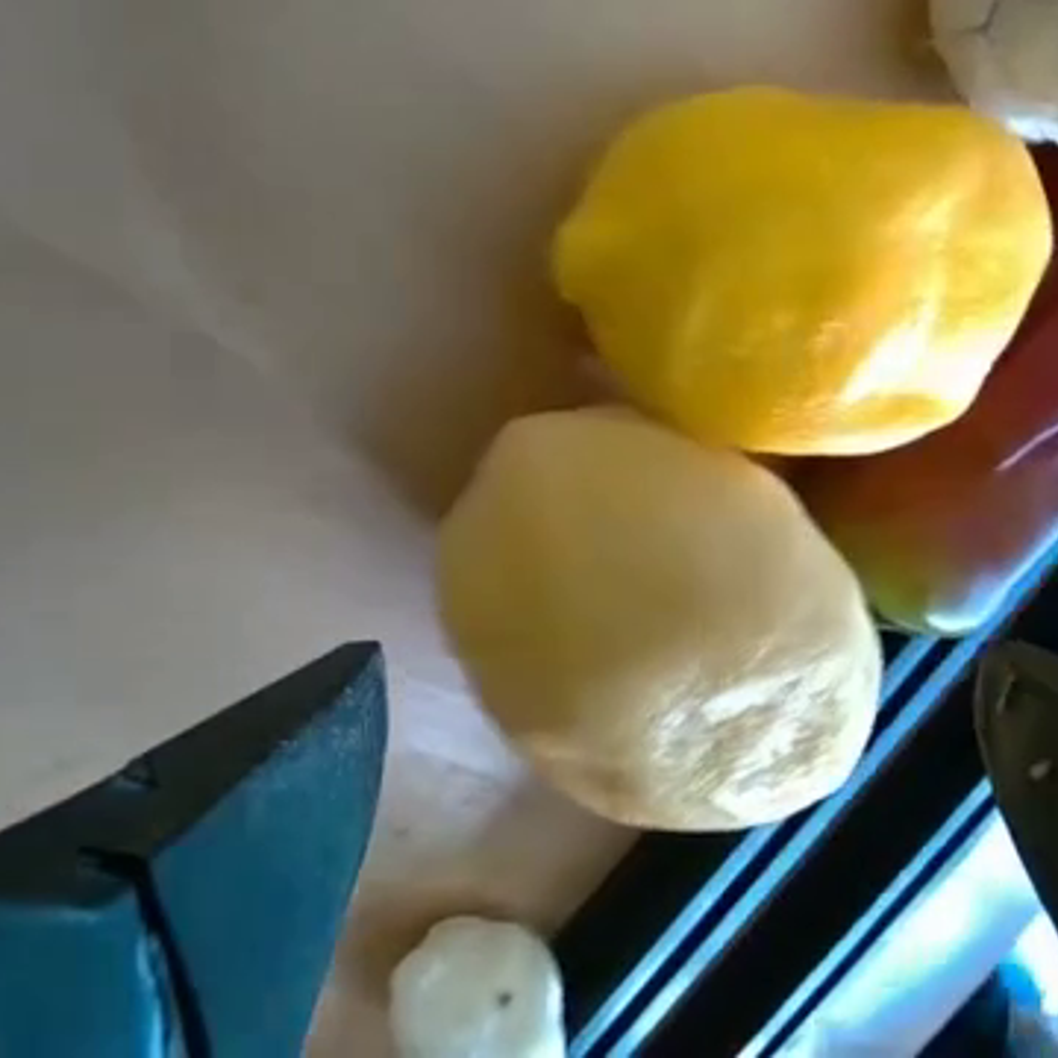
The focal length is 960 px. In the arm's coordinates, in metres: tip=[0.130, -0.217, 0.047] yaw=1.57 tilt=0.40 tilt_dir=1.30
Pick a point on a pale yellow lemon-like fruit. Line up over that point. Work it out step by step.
Pale yellow lemon-like fruit: at (648, 592)
Spot straight below the gripper: (646, 643)
Gap right in the image ≈ 0.001 m
Gap up in the image ≈ 0.006 m
Image right, in the arm's axes = (cos(yaw), sin(yaw)) = (cos(1.57), sin(1.57)) = (0.001, 1.000)
Image up, in the arm's axes = (-sin(yaw), cos(yaw)) = (-1.000, 0.001)
Move = gap right × image right + gap up × image up = 0.001 × (0.001, 1.000) + 0.006 × (-1.000, 0.001) = (-0.006, 0.001) m
New position = tip + move = (0.130, -0.217) + (-0.006, 0.001) = (0.124, -0.216) m
Distance to move = √((-0.006)² + 0.001²) = 0.006 m
Lined up before the move (within 0.02 m)? 0.006 < 0.02, so yes
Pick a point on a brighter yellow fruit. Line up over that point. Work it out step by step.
Brighter yellow fruit: at (806, 236)
Spot straight below the gripper: (646, 643)
Gap right in the image ≈ 0.023 m
Gap up in the image ≈ 0.046 m
Image right, in the arm's axes = (cos(yaw), sin(yaw)) = (cos(1.57), sin(1.57)) = (0.001, 1.000)
Image up, in the arm's axes = (-sin(yaw), cos(yaw)) = (-1.000, 0.001)
Move = gap right × image right + gap up × image up = 0.023 × (0.001, 1.000) + 0.046 × (-1.000, 0.001) = (-0.046, 0.023) m
New position = tip + move = (0.130, -0.217) + (-0.046, 0.023) = (0.084, -0.194) m
Distance to move = √((-0.046)² + 0.023²) = 0.051 m
Lined up before the move (within 0.02 m)? 0.051 ≥ 0.02, so no
